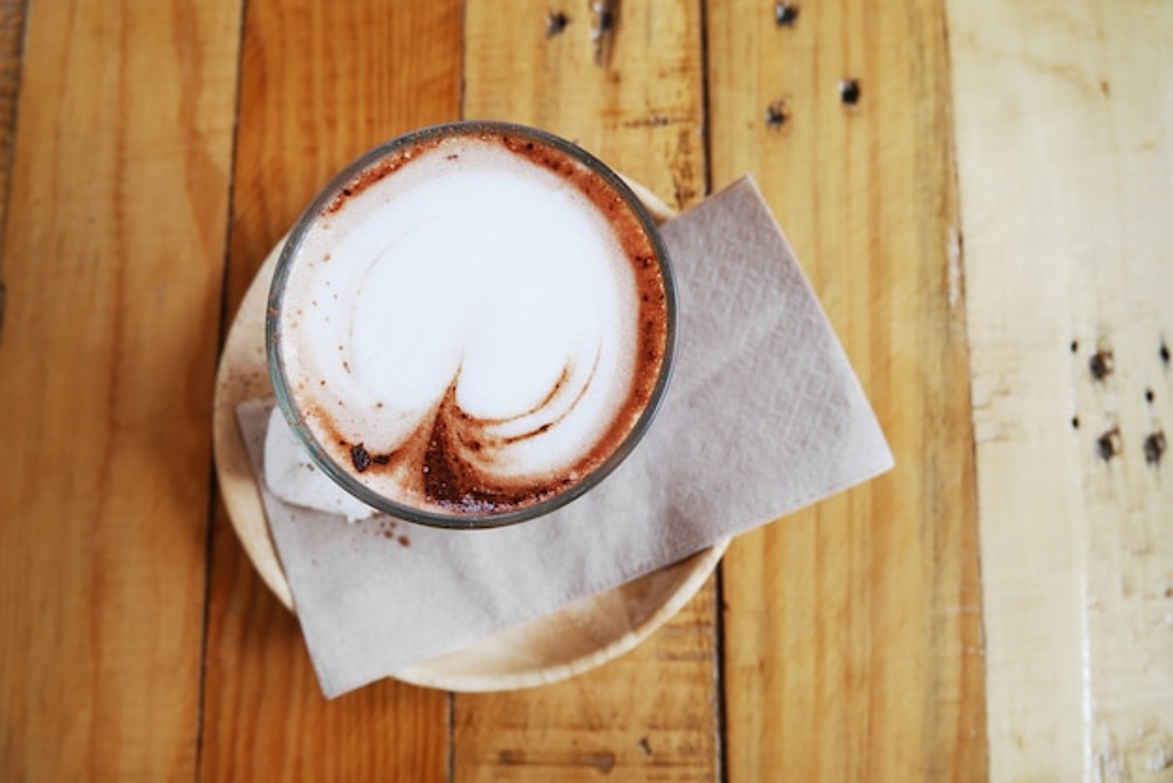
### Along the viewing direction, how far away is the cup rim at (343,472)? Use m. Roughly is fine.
0.35

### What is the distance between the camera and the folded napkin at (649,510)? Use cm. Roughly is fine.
39

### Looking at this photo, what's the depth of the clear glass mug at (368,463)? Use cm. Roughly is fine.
35

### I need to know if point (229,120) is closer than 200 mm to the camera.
no

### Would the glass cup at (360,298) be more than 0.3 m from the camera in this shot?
yes

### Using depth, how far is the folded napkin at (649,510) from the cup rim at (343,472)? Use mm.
81

